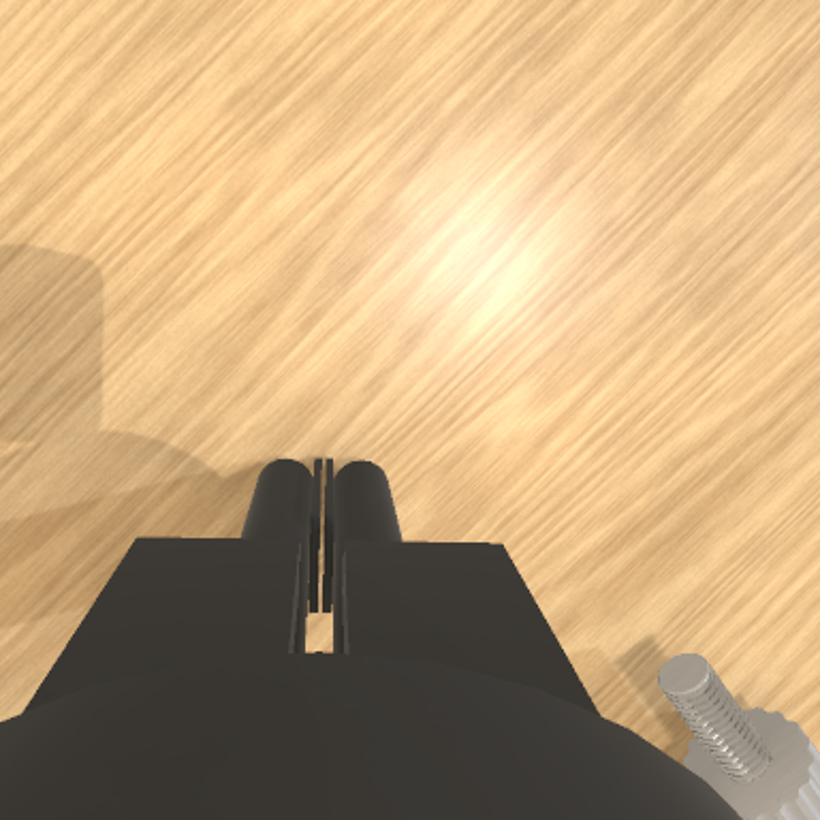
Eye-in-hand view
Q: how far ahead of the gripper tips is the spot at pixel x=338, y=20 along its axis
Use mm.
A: 11mm
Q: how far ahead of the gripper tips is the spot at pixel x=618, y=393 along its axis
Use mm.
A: 9mm
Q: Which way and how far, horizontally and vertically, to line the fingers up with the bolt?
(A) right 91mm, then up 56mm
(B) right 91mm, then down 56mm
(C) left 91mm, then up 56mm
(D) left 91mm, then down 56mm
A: B
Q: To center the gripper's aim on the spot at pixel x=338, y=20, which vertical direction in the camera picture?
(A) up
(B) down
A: A
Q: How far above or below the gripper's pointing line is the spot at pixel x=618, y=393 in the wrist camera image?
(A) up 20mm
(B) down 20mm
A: A
